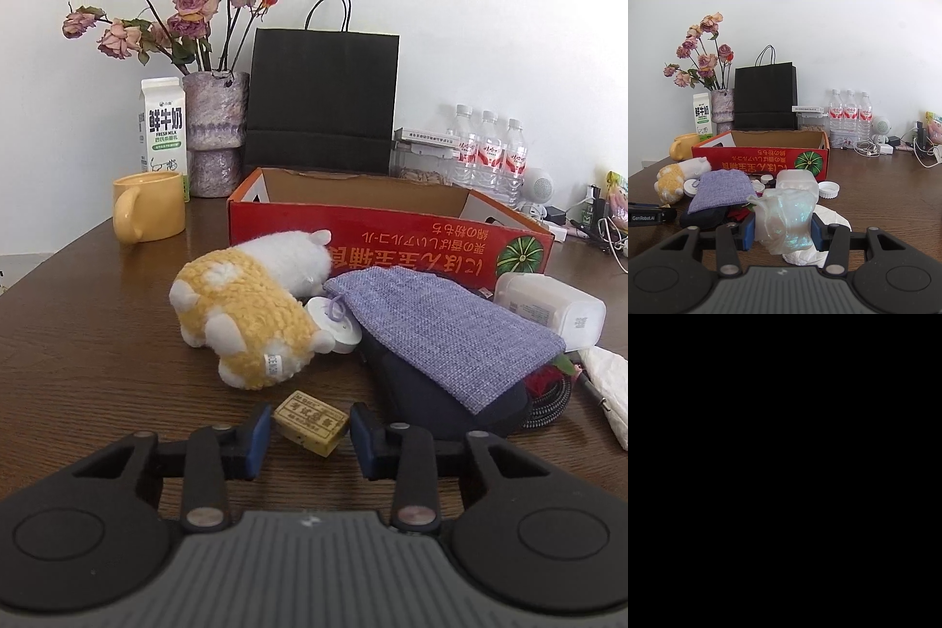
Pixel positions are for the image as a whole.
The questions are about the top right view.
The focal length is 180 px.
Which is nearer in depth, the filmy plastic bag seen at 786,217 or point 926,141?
The filmy plastic bag seen at 786,217.
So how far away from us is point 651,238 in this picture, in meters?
0.190 m.
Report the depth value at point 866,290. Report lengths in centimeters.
3.9 cm.
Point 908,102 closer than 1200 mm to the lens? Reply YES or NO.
YES.
